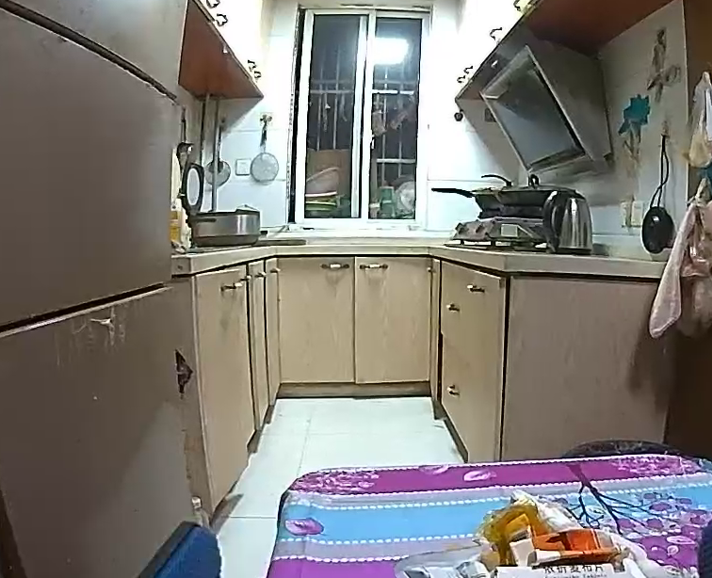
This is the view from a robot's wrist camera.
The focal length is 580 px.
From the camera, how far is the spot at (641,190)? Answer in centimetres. 174.7 centimetres
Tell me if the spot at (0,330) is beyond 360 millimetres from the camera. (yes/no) Yes
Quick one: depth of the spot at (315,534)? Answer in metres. 0.589 metres
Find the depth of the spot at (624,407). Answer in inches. 58.0 inches
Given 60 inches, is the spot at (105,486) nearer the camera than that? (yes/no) Yes
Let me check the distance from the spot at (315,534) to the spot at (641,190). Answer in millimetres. 1644 millimetres
